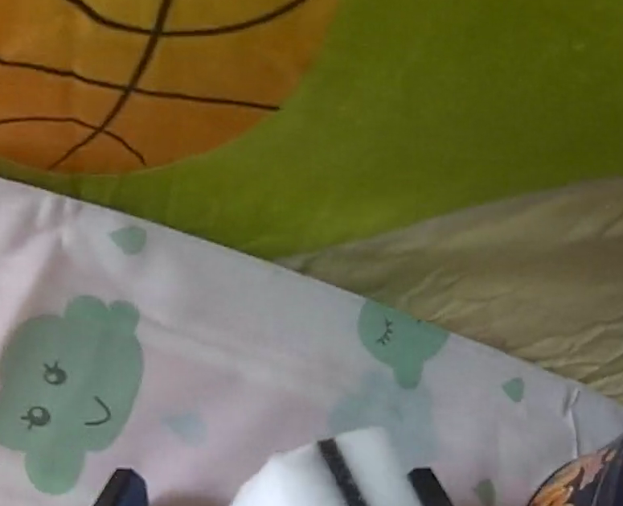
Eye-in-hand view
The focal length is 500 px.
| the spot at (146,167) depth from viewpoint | 164 mm. |
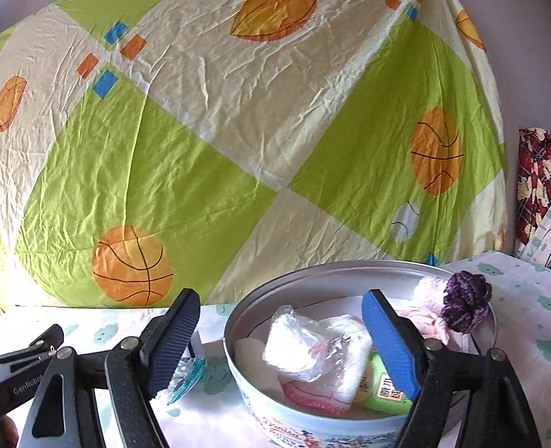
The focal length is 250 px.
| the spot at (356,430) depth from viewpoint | 99 mm. |
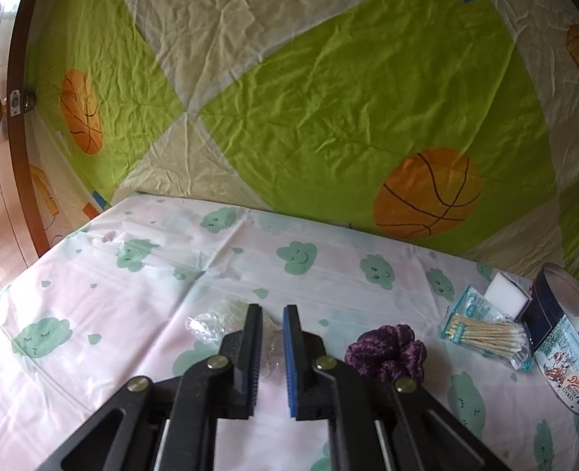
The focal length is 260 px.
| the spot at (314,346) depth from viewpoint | 92 mm. |
